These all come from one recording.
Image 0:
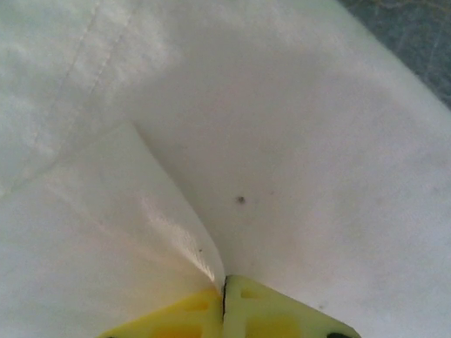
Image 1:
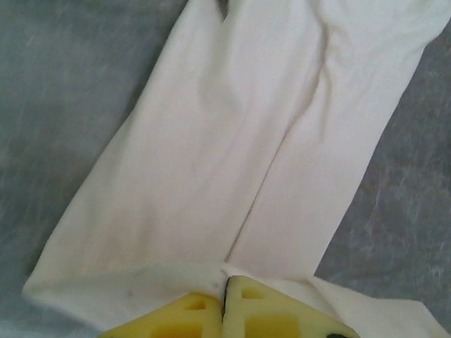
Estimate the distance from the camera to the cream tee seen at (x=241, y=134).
24.5 cm
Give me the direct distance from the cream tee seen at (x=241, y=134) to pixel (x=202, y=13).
8.4 cm
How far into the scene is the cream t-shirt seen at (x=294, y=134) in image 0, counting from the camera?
8.6 cm
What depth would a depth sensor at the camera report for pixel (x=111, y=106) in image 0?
8.3 cm
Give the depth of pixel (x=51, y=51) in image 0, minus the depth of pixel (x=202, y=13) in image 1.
-14.3 cm
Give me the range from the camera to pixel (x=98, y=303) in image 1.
20.1 cm
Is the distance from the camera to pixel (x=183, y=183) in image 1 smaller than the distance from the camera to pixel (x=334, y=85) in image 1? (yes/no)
Yes
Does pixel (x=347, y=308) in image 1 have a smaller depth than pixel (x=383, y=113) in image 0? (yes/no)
No
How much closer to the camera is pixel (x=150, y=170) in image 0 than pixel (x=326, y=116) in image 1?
19.3 cm
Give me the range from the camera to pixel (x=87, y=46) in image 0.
7.8 cm
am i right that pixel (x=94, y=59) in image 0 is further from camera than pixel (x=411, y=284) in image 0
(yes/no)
No
